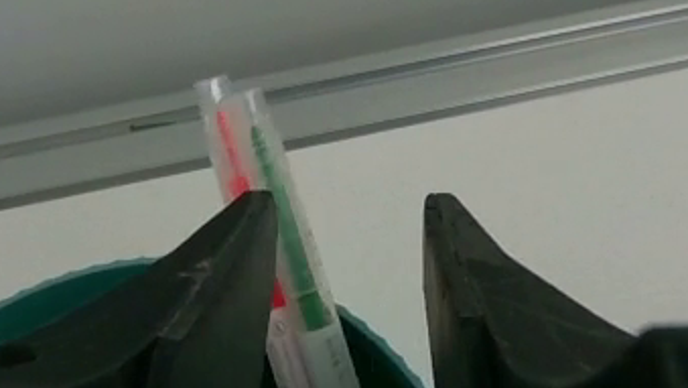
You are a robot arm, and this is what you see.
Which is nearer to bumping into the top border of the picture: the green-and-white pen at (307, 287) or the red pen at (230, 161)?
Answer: The red pen.
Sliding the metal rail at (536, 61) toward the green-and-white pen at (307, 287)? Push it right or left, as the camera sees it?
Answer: Left.
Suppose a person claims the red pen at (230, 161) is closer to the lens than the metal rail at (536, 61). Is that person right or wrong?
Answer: Right.
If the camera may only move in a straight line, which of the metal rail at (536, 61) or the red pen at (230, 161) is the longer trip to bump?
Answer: The metal rail.
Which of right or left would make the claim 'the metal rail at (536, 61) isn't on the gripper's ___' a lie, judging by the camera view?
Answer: Right.
